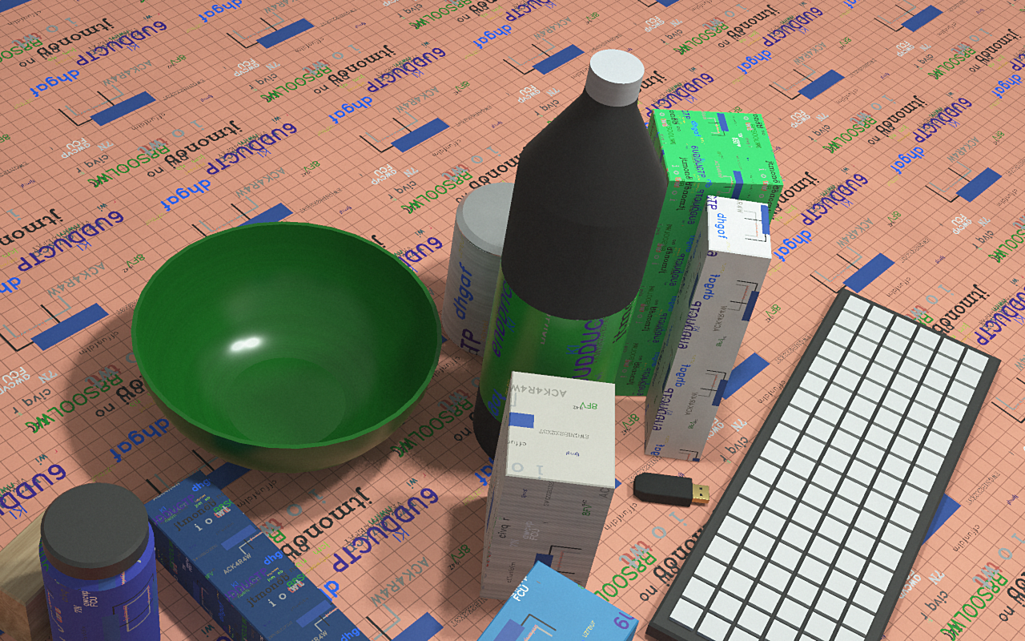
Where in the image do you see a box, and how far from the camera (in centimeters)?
(706, 326), 95.6 centimeters

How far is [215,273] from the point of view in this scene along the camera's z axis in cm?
104.5

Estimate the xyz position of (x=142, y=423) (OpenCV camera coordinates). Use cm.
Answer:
(-24.5, 6.8, 101.3)

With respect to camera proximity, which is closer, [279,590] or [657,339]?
[279,590]

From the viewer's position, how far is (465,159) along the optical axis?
123.8 centimetres

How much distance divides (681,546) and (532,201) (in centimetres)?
27.3

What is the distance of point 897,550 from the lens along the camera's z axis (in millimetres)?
1006

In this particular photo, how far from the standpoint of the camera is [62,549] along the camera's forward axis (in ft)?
2.608

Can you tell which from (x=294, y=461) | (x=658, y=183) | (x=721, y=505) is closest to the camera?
(x=658, y=183)

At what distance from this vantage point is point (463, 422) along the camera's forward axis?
105.0 centimetres

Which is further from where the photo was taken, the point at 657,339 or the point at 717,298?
the point at 657,339

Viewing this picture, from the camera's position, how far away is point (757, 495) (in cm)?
101.9

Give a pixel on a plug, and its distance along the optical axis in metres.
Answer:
(669, 489), 1.020 metres

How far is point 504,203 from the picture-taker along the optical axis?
1044mm

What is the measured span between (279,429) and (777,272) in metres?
0.418

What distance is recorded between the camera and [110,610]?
2.691 feet

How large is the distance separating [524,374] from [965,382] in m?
0.380

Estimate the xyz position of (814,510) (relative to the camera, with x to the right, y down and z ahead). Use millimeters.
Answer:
(201, 126, 1016)

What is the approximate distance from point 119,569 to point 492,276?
1.110 feet
